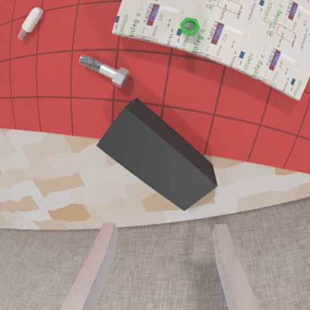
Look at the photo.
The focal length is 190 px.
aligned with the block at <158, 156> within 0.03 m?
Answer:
Yes
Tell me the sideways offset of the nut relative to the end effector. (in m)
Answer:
Right 0.021 m
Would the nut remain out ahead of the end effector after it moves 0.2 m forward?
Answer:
No
